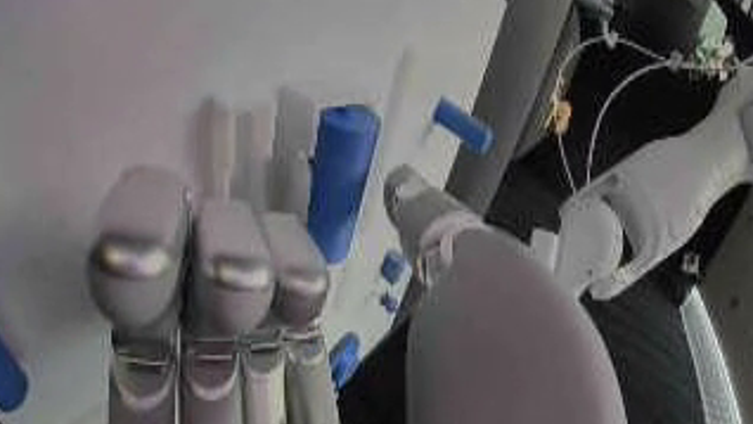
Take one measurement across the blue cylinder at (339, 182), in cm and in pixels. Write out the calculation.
Real size ≈ 2.3 cm
Endpoints: (310, 177), (364, 188)
Size in the image = √((364 - 310)² + (188 - 177)²) = 55 px
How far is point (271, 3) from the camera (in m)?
0.10
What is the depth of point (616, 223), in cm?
28.0
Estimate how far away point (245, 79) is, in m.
0.10
